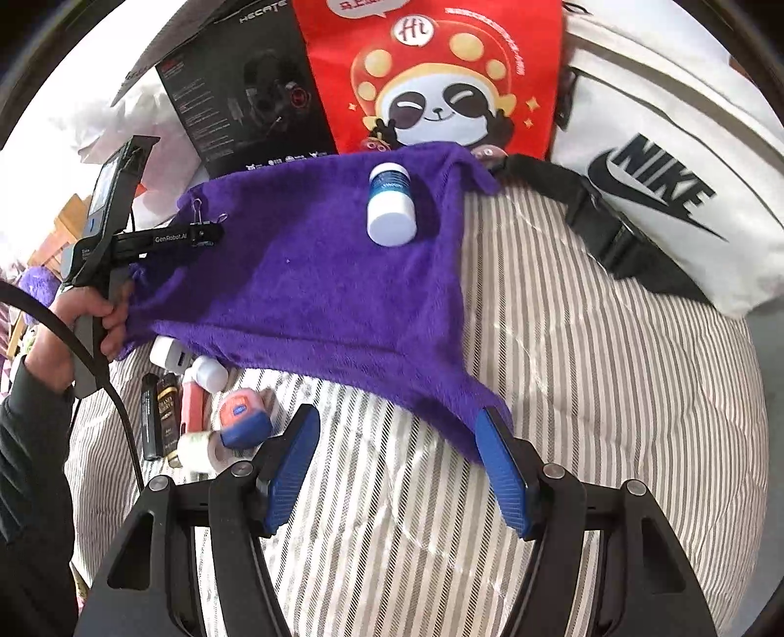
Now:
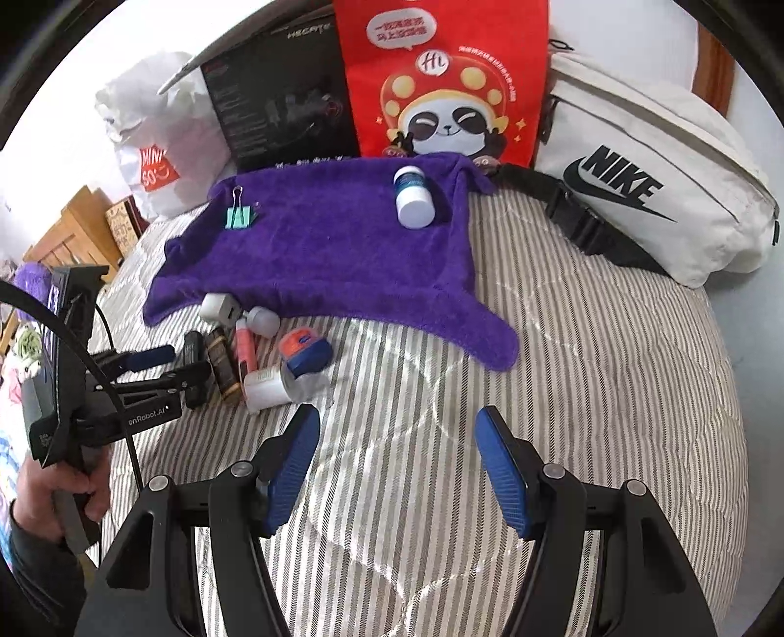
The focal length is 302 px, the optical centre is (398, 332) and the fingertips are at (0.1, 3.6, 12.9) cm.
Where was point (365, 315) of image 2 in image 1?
[319, 374]
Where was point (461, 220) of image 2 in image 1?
[451, 236]
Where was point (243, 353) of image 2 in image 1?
[187, 412]
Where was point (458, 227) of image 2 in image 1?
[445, 247]
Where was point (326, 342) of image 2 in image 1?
[264, 415]
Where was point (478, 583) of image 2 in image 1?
out of view
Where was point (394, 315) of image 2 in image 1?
[353, 376]
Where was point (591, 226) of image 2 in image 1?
[623, 242]
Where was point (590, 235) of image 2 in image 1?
[621, 254]
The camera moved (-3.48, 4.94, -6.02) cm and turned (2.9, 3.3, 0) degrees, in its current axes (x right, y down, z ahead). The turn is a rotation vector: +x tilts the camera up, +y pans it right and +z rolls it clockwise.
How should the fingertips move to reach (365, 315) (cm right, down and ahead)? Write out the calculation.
Same point in image 1: (319, 374)
Lens distortion: small
Without the rotation = (319, 374) rotated by (-2.9, -3.3, 0) degrees = (299, 391)
Parallax in y = 391 − 315 = 76 px
Pixels from centre = 391 − 332 = 59 px
Depth = (focal length × move down − pixels from centre × move ahead) ÷ parallax = (302 × 4.94 − 59 × (-6.02)) ÷ 76 = (1491.88 − (-355.18)) ÷ 76 = 1847.06 ÷ 76 = 24.3 cm
Right of the camera = (x − centre x) × depth ÷ focal length = (365 − 398) × 24.3 ÷ 302 = -2.7 cm
Down from the camera = (y − centre y) × depth ÷ focal length = (315 − 332) × 24.3 ÷ 302 = -1.4 cm
From the fingertips = (right, down, depth) − fingertips = (-2.7, -1.4, 24.3) − (0.1, 3.6, 12.9) = (-2.8, -5.0, 11.4) cm
Would closing now pinch that exact spot? no
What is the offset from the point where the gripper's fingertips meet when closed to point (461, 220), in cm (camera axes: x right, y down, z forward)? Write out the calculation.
Same point in image 1: (451, 236)
Lens distortion: too large to triangulate
Depth by eye ≈ 25.0 cm
Right of the camera ≈ 5.6 cm
Down from the camera ≈ -9.9 cm
From the fingertips = (right, down, depth) − fingertips = (5.6, -9.9, 25.0) − (0.1, 3.6, 12.9) = (5.5, -13.5, 12.1) cm
Would closing now pinch that exact spot? no
